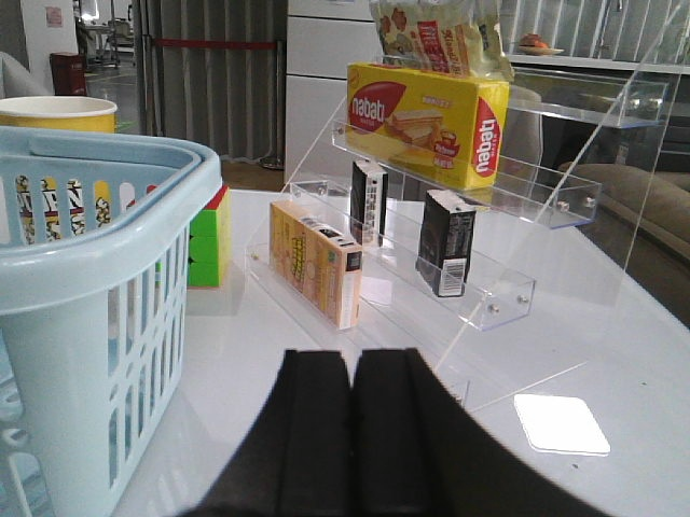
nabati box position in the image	(432, 120)
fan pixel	not found
